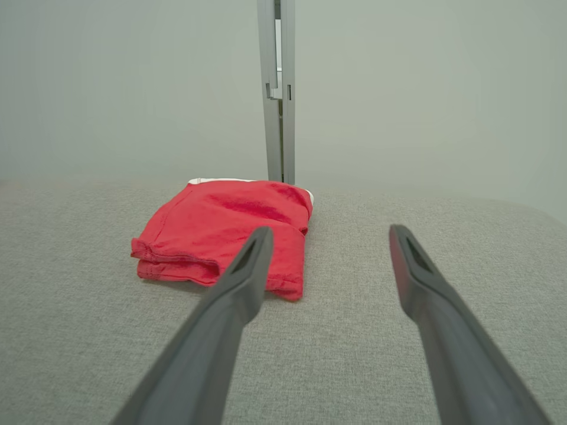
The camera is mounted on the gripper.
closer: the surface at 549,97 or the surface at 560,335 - The surface at 560,335.
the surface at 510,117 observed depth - 62 centimeters.
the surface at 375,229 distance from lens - 36 centimeters.
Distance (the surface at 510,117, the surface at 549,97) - 9 centimeters.
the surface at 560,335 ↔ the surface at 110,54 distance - 100 centimeters.
